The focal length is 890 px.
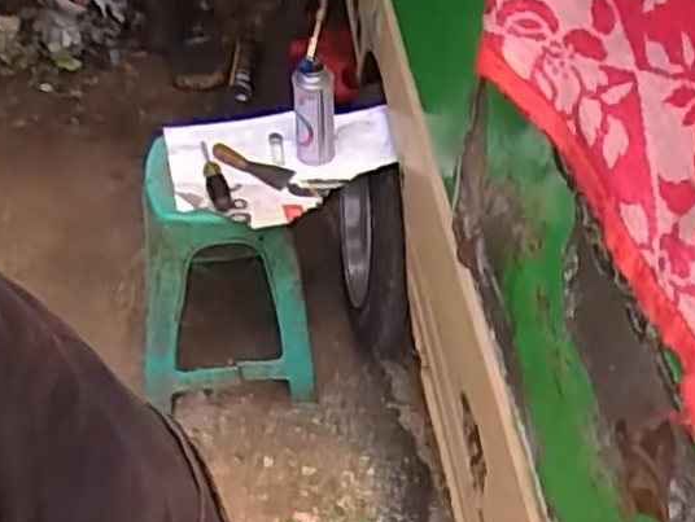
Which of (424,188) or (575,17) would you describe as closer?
(575,17)

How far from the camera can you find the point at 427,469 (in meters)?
1.594

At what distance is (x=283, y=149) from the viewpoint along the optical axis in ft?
4.806

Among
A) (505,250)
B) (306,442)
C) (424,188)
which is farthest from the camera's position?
(306,442)

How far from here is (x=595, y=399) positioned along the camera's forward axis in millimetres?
751

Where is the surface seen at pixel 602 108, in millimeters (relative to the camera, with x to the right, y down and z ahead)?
(212, -127, 741)

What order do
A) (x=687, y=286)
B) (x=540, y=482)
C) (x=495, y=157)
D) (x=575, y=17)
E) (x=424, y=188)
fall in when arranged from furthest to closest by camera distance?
(x=424, y=188) > (x=495, y=157) > (x=540, y=482) > (x=575, y=17) > (x=687, y=286)

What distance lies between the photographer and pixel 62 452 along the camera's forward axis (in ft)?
0.902

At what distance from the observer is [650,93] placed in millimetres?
698

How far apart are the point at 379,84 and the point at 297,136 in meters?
0.251

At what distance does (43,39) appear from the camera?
239.4cm

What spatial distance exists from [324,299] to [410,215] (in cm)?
54.7

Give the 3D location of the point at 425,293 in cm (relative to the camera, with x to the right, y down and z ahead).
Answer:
(11.4, 4.7, 130.6)

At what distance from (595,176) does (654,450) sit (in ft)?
0.716

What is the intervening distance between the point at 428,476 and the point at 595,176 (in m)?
0.986

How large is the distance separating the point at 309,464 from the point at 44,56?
1419 mm

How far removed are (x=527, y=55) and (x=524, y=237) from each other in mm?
193

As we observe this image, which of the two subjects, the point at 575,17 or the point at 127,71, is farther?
the point at 127,71

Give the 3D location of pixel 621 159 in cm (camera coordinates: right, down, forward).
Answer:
(21.6, -8.0, 70.4)

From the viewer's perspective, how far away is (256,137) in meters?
1.472

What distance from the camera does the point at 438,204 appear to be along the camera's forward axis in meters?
1.305

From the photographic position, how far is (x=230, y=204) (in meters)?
1.377

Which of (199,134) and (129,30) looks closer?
(199,134)
